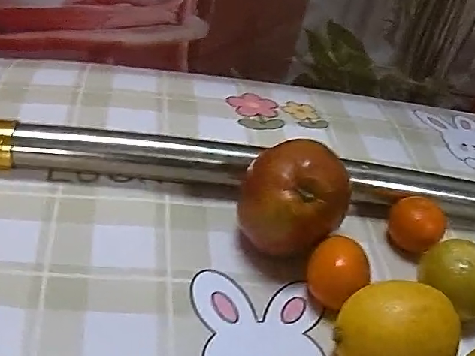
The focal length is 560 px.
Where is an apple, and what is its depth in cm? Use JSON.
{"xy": [295, 193], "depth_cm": 28.4}
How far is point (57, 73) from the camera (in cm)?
42.0
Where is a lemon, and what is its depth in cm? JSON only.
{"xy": [396, 328], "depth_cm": 24.5}
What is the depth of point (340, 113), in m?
0.462
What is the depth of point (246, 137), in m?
0.402
